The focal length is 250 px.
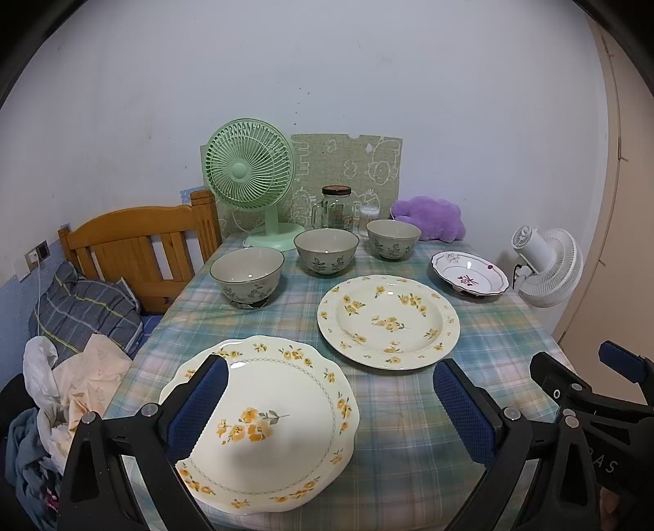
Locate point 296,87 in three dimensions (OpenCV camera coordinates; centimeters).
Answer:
(-9.2, -54.2, 52.9)

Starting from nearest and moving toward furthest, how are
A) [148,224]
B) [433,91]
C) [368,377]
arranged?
[368,377]
[433,91]
[148,224]

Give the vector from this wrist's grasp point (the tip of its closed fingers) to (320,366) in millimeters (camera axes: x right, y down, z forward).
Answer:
(-10, 58, 144)

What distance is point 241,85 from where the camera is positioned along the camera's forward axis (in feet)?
1.684

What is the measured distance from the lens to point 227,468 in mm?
180

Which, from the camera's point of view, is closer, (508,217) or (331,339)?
(331,339)

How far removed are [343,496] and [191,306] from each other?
0.393 meters

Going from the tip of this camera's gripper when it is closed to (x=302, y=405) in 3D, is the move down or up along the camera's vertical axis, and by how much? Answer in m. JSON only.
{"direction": "down", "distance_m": 0.097}

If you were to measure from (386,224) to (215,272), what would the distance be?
0.408 metres

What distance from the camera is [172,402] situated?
7.0 centimetres

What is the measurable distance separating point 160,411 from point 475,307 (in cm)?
47.8

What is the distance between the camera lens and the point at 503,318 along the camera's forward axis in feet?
1.239

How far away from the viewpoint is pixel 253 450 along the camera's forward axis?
202mm

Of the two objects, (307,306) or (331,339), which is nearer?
(331,339)

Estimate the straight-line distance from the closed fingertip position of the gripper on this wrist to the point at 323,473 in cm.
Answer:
13.3

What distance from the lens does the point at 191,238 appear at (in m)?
0.750

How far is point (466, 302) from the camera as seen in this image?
424 millimetres

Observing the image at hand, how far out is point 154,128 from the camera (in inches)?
21.55

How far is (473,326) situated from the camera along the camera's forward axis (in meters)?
0.366

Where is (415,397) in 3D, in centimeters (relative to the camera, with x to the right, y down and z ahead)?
(10.2, 13.4, 26.5)

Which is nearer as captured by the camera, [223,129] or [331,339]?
[331,339]

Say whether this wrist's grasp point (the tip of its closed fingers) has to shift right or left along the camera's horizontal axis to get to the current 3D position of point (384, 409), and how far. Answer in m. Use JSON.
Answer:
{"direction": "right", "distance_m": 0.062}

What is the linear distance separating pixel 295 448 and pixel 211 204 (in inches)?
27.69

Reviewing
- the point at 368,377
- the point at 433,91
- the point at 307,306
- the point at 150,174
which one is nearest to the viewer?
the point at 368,377

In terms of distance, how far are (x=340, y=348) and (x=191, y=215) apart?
0.663 m

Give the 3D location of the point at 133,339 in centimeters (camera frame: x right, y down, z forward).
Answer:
(-69.9, 19.4, 67.7)

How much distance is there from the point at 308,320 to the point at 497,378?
29.8 centimetres
